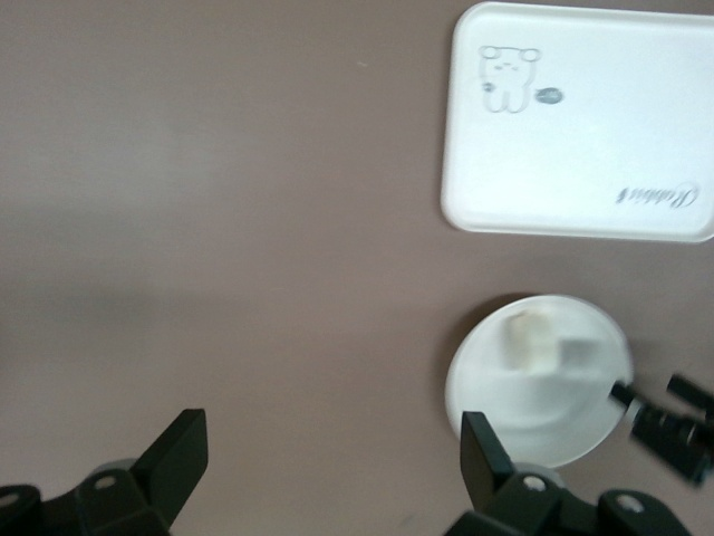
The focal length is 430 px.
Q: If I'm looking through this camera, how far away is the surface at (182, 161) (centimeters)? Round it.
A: Its depth is about 43cm.
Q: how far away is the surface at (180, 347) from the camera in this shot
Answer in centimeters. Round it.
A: Depth: 47cm.
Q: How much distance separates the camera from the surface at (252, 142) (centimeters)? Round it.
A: It's about 43cm away.
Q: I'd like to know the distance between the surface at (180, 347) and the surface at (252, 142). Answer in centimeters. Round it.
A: They're about 23cm apart.
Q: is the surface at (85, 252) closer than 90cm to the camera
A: yes
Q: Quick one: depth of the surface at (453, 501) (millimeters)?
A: Depth: 510mm.
